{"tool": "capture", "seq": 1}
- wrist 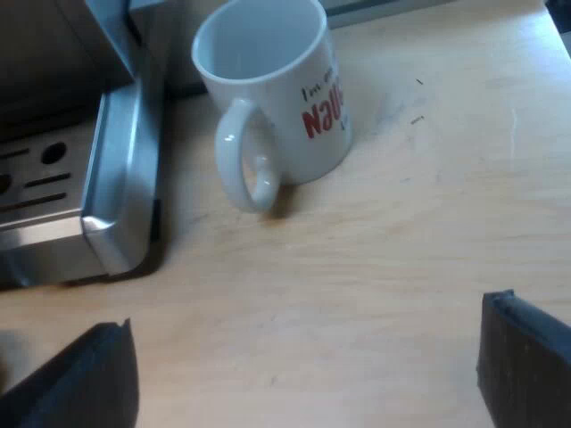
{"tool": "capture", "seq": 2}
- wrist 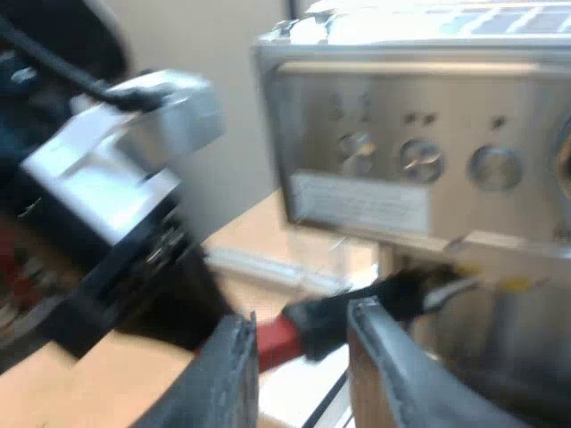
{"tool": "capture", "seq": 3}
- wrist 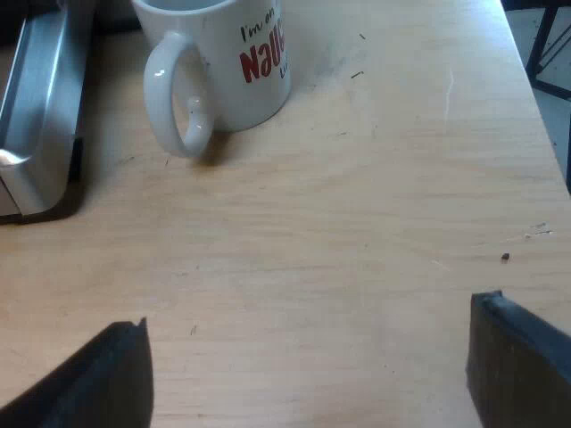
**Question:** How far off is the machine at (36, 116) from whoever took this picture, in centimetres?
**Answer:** The machine at (36, 116) lies at roughly 31.3 cm from the camera.

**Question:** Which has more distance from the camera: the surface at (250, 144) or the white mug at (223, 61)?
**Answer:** Ranking the white mug at (223, 61) and the surface at (250, 144) by depth, the farther comes out as the surface at (250, 144).

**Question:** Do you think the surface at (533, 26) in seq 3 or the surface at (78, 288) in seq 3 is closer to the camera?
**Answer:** For the surface at (533, 26) in seq 3 versus the surface at (78, 288) in seq 3, closer to the camera is the surface at (78, 288) in seq 3.

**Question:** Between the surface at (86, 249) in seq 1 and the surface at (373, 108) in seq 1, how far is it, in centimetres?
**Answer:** Measured in 3D, the distance from the surface at (373, 108) in seq 1 to the surface at (86, 249) in seq 1 is 21.5 cm.

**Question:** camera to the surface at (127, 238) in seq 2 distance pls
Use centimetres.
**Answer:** The depth of the surface at (127, 238) in seq 2 is 23.9 cm.

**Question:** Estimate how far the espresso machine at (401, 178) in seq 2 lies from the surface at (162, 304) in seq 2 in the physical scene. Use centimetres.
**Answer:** The segment joining the surface at (162, 304) in seq 2 and the espresso machine at (401, 178) in seq 2 has a length of 12.8 cm.

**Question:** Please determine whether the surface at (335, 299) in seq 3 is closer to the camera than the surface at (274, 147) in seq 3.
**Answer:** Yes

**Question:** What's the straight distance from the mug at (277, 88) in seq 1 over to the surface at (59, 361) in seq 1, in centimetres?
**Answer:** The surface at (59, 361) in seq 1 lies at a distance from the mug at (277, 88) in seq 1 of about 23.3 cm.

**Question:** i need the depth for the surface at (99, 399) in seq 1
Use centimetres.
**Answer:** The surface at (99, 399) in seq 1 sits 8.6 cm from the camera.

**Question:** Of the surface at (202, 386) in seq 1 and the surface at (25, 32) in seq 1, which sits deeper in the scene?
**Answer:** Of the surface at (202, 386) in seq 1 and the surface at (25, 32) in seq 1, the more distant from the viewpoint is the surface at (25, 32) in seq 1.

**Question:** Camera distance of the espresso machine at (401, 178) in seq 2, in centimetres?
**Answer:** The distance between the camera and the espresso machine at (401, 178) in seq 2 comes out to 23.8 cm.

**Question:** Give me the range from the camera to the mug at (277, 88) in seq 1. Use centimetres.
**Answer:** Measured from the camera, the mug at (277, 88) in seq 1 is 29.5 cm away.

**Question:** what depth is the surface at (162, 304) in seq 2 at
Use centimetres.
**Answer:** Looking through the camera, the surface at (162, 304) in seq 2 is about 26.4 cm away.

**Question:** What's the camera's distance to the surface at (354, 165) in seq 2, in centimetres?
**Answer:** Along the camera's viewing axis, the surface at (354, 165) in seq 2 is 24.8 cm out.

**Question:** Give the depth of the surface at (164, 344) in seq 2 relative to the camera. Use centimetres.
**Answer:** The camera depth at the surface at (164, 344) in seq 2 is 26.8 cm.

